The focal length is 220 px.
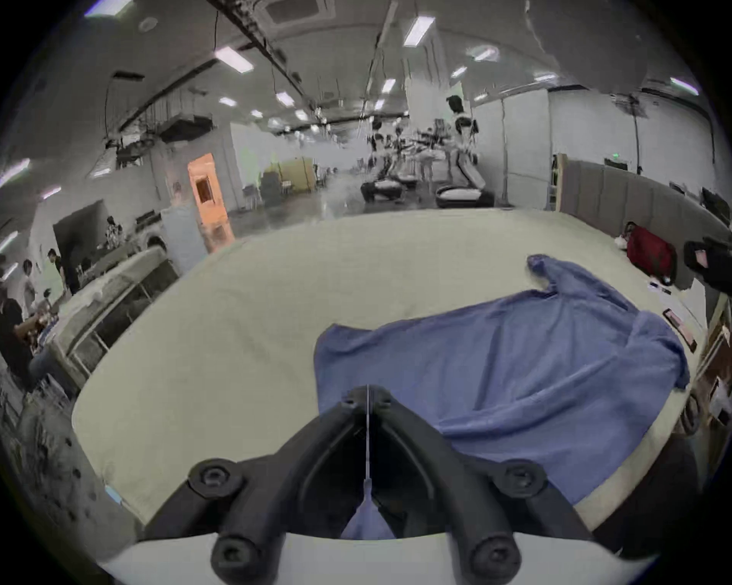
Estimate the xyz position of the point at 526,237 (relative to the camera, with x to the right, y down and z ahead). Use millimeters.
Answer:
(552, -192, 603)

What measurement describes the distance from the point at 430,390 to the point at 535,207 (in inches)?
126.24

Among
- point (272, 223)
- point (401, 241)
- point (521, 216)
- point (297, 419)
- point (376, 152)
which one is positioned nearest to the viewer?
point (297, 419)

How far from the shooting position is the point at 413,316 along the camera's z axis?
13.39 inches

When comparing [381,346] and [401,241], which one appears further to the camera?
[401,241]

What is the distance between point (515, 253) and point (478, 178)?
2.32 metres

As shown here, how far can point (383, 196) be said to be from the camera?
3.51 m

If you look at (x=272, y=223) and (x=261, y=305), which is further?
(x=272, y=223)

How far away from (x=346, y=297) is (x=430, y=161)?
3794 millimetres

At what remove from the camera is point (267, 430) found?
0.651 feet

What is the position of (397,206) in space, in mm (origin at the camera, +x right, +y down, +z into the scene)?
(506, -1371, 3252)

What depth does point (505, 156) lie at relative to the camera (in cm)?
247.6

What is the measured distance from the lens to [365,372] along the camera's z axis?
259mm

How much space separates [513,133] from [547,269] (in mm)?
3289

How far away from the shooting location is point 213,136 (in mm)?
4385

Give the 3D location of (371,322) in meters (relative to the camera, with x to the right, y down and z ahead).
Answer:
(0.008, 0.048, 0.341)

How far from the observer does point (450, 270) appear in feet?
1.51

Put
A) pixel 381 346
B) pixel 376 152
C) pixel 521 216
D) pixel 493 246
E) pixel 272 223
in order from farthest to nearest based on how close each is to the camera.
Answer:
1. pixel 272 223
2. pixel 376 152
3. pixel 521 216
4. pixel 493 246
5. pixel 381 346

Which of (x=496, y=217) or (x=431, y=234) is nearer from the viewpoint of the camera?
(x=431, y=234)

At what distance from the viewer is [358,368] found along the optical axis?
0.27m

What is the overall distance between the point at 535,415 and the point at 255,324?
44.8 cm

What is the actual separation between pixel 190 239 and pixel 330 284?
2.55 m

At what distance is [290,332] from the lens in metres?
0.34
